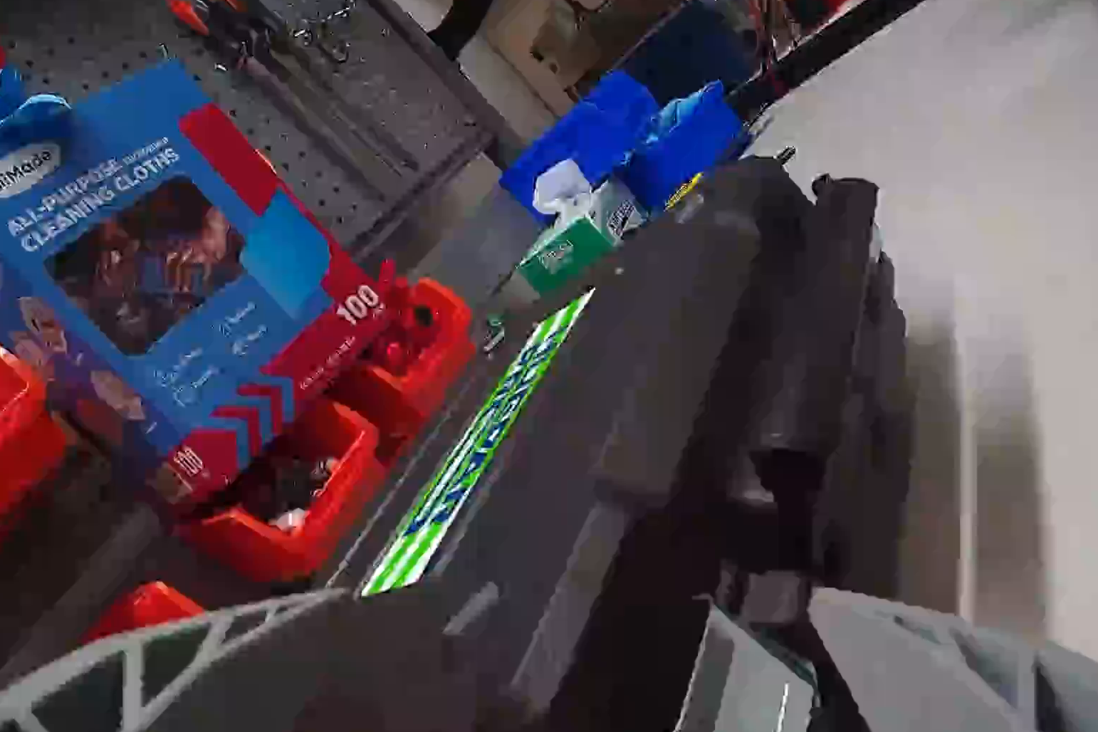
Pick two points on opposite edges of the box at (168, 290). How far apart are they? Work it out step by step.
True size ~ 23.1 cm
Edges: (28, 141), (292, 422)
Apparent size = sqrt((292 - 28)**2 + (422 - 141)**2) = 386 px
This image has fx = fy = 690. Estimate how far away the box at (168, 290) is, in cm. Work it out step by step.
Distance = focal length * true size / apparent size = 690 * 23.1 / 386 = 41.3 cm
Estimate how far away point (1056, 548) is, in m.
0.18
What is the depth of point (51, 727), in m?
0.06
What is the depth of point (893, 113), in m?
0.52
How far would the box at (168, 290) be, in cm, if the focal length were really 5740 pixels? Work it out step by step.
Distance = focal length * true size / apparent size = 5740 * 23.1 / 386 = 343.5 cm
